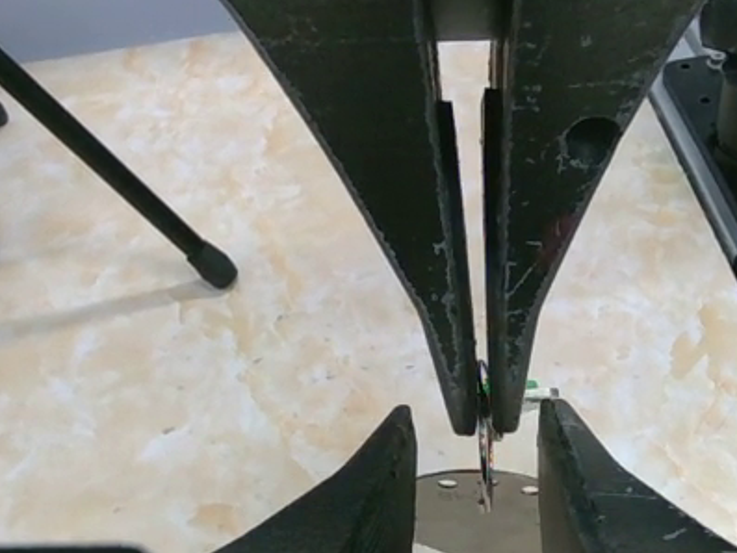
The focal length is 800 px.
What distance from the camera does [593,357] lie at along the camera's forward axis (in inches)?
15.49

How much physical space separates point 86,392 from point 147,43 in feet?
1.294

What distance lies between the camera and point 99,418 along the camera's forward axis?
425 mm

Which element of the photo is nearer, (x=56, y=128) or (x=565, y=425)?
(x=565, y=425)

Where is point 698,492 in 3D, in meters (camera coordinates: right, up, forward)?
(0.146, -0.096, 0.334)

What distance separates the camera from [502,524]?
1.121 feet

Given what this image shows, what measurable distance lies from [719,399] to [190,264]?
30.6 centimetres

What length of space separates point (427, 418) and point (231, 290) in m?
0.148

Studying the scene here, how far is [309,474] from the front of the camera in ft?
1.245

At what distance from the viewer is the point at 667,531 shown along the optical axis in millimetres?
84

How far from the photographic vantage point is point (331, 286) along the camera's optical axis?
1.505 ft

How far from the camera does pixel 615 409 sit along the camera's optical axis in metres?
0.371

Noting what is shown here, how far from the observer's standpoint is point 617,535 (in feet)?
0.272

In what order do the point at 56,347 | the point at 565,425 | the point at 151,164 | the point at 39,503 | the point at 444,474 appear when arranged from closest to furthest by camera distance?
the point at 565,425 → the point at 444,474 → the point at 39,503 → the point at 56,347 → the point at 151,164

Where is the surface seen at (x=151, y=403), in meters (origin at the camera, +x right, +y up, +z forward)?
(-0.109, -0.066, 0.426)

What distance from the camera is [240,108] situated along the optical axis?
1.949ft

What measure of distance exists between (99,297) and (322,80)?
1.381 feet

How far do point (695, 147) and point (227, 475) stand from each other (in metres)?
0.335

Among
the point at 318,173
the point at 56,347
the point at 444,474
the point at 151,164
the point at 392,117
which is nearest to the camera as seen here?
the point at 392,117

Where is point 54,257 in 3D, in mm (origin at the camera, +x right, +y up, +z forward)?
(-188, 11, 518)

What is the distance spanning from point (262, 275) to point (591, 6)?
40.4 centimetres

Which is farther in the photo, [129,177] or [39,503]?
[129,177]

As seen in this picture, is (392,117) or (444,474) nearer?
(392,117)
